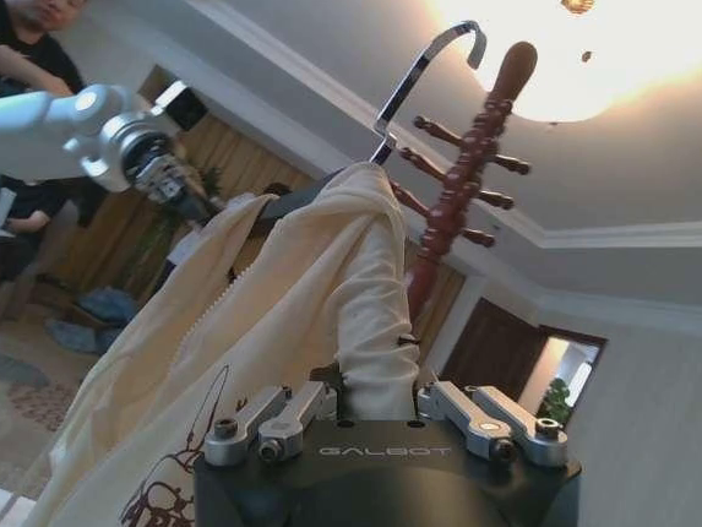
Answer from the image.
| range delta point <496, 308> minus point <112, 174> | 4.5 meters |
| point <221, 163> camera depth | 5.0 meters |
| spatial distance point <351, 97> to point <689, 260> | 2.6 meters |
| point <689, 260> camera depth | 3.2 meters |
